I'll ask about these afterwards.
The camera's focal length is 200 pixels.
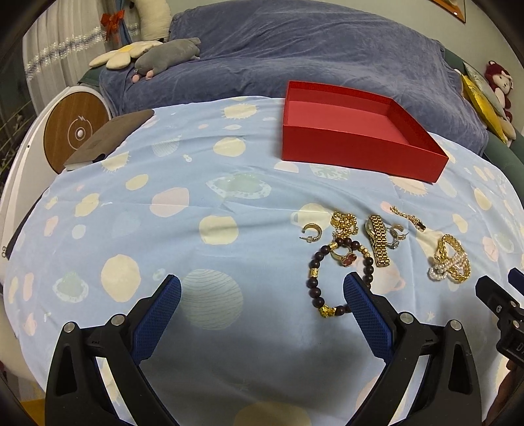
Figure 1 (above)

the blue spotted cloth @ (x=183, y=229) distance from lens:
18.1 cm.
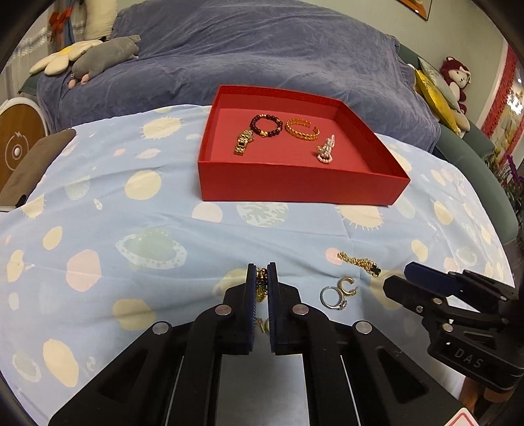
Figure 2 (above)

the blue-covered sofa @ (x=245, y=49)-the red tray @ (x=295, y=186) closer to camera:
The red tray.
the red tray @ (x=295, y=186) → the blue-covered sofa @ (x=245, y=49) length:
103.6 cm.
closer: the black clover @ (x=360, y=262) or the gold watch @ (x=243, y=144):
The black clover.
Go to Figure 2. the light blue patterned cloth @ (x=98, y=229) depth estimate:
15.5 cm.
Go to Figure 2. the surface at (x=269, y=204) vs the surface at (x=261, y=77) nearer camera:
The surface at (x=269, y=204).
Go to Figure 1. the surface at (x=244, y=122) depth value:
31.7 cm.
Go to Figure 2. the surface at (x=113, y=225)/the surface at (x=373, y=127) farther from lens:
The surface at (x=373, y=127).
